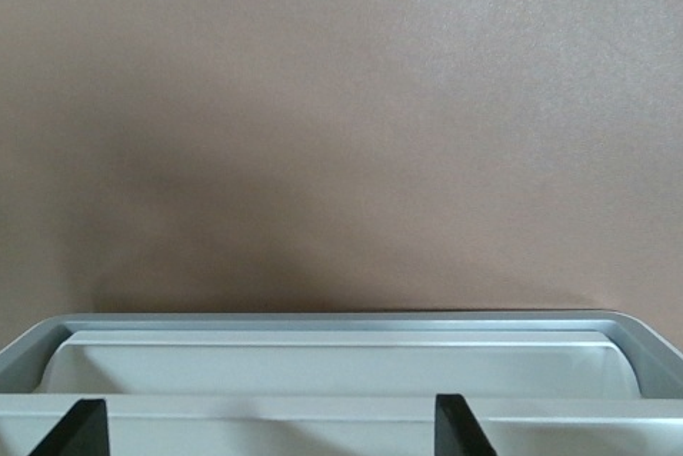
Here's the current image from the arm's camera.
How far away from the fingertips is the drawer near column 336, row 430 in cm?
2.6 centimeters

